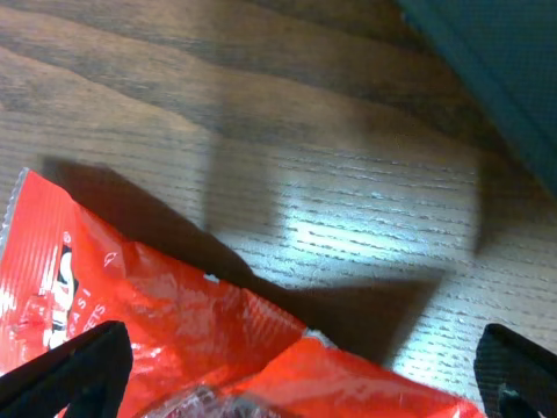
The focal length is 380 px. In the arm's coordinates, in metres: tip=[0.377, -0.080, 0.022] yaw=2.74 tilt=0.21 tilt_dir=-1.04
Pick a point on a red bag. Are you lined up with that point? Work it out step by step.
Red bag: at (225, 353)
Spot straight below the gripper: (312, 280)
Gap right in the image ≈ -0.023 m
Gap up in the image ≈ -0.014 m
Image right, in the arm's axes = (cos(yaw), sin(yaw)) = (cos(2.74), sin(2.74)) = (-0.920, 0.391)
Image up, in the arm's axes = (-sin(yaw), cos(yaw)) = (-0.391, -0.920)
Move = gap right × image right + gap up × image up = -0.023 × (-0.920, 0.391) + (-0.014) × (-0.391, -0.920) = (0.027, 0.004) m
Goal = tip + move = (0.377, -0.080) + (0.027, 0.004) = (0.404, -0.076) m
Length of the move = √(0.027² + 0.004²) = 0.027 m
Lined up (within 0.02 m)? 0.027 ≥ 0.02, so no
